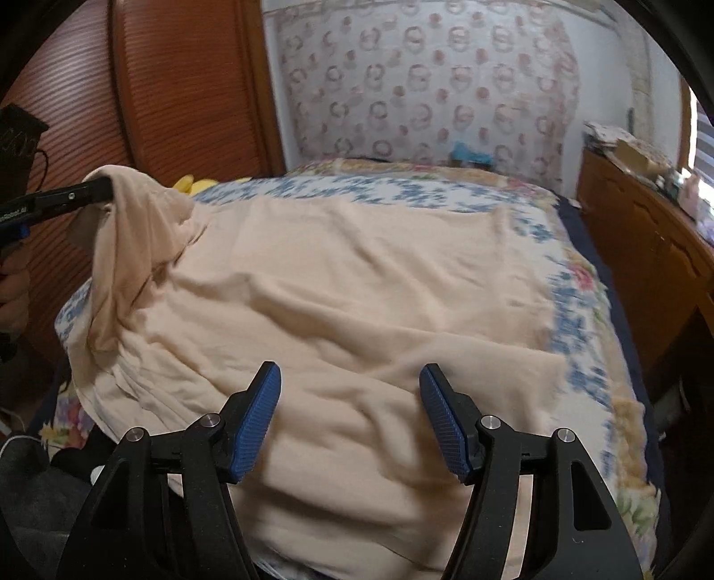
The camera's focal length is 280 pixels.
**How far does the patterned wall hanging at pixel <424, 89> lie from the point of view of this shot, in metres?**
~1.503 metres

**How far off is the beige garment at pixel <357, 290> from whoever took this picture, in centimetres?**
~20.1 centimetres

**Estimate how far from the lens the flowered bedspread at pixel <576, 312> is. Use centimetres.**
~16.9 centimetres

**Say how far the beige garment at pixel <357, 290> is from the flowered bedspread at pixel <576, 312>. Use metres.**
~0.183 metres

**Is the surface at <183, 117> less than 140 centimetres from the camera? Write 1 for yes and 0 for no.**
1

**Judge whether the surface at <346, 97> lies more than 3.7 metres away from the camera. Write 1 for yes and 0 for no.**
0

